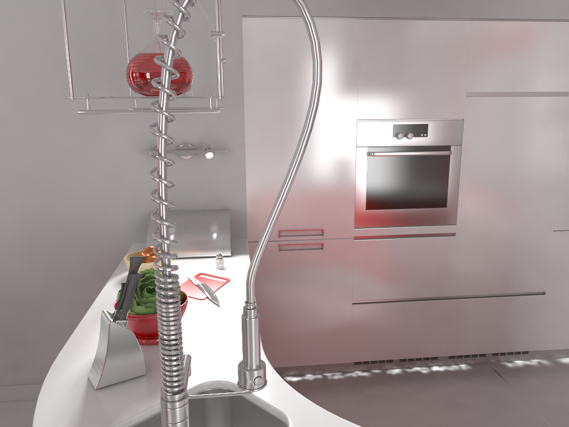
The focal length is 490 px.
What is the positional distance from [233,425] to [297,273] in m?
1.48

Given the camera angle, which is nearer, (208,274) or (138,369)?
(138,369)

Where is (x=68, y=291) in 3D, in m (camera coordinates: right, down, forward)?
(-1.17, 0.42, 2.66)

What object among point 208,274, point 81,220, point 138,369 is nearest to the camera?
point 138,369

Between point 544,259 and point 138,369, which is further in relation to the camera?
point 544,259

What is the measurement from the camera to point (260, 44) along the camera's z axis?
250 centimetres

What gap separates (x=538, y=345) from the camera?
306 cm

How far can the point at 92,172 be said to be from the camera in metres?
2.54

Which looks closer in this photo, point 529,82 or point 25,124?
point 25,124

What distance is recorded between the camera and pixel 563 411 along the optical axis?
2.62 m

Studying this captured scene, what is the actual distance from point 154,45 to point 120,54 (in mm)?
1010

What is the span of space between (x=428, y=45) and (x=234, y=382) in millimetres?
2052

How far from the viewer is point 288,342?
9.42 ft

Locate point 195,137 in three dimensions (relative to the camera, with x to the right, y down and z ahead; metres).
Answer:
(-0.46, -0.40, 2.56)

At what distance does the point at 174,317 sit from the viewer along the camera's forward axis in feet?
2.29

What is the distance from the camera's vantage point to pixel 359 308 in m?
2.88

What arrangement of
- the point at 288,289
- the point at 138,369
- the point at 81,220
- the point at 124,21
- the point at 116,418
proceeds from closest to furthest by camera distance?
the point at 116,418
the point at 138,369
the point at 124,21
the point at 81,220
the point at 288,289

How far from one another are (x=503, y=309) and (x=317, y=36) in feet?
9.14

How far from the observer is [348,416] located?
8.50 ft

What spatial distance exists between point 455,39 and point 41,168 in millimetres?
2251

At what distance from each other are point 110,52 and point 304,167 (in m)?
1.13

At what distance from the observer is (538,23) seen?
8.63 ft

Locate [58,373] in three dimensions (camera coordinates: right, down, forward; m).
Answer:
(-0.63, 0.44, 1.36)
